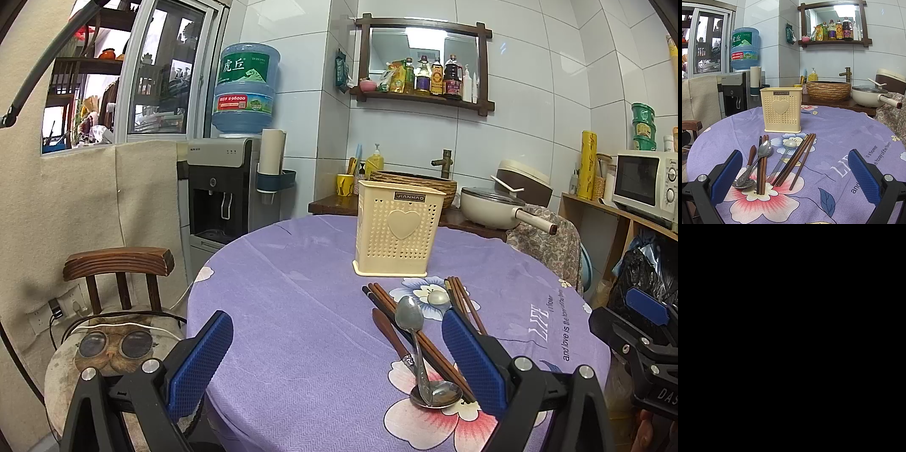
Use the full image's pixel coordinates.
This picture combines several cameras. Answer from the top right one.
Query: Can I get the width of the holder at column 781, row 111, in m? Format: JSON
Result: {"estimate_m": 0.129}
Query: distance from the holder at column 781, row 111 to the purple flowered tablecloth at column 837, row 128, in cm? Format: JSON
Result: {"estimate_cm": 21.5}
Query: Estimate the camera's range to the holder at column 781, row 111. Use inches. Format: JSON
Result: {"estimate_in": 17.4}
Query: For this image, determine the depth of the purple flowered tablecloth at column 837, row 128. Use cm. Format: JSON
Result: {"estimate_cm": 46.7}
